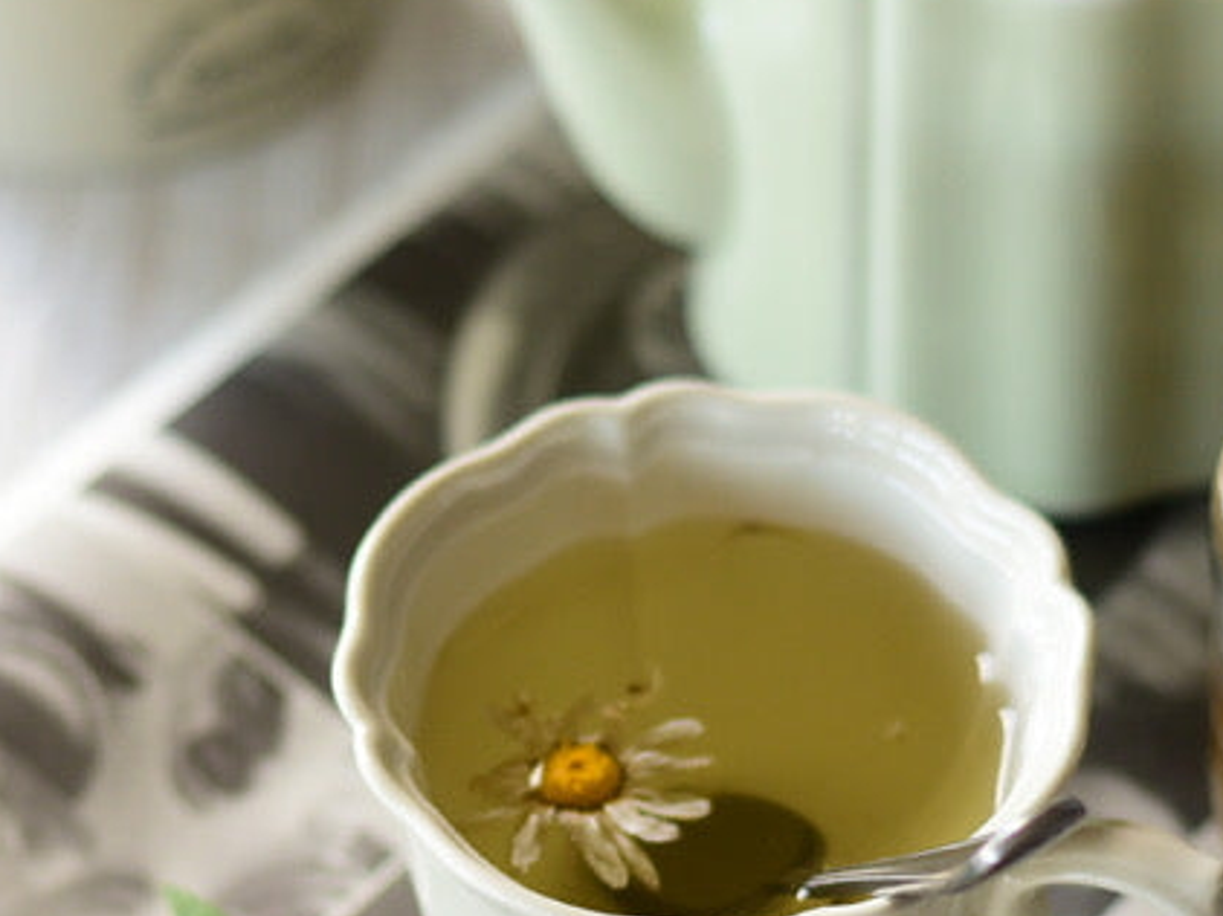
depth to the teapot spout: 606 millimetres.
